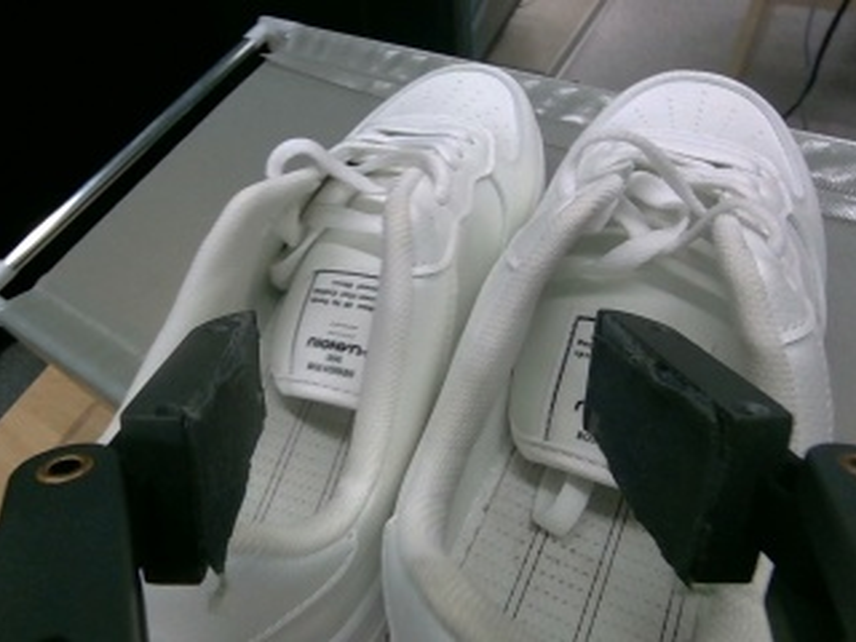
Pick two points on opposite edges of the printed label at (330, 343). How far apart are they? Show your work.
Real size ≈ 3.8 cm
Endpoints: (323, 384), (344, 274)
Size in pixels = √((344 − 323)² + (384 − 274)²) = 112 px
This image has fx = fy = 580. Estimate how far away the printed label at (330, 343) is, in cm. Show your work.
Distance from the camera = focal length × real size / size in pixels = 580 × 3.8 / 112 = 19.7 cm
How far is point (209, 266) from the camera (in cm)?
16.6
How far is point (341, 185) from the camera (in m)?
0.200
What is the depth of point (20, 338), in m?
0.302
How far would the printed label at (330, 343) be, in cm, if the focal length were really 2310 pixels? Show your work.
Distance from the camera = focal length × real size / size in pixels = 2310 × 3.8 / 112 = 78.4 cm
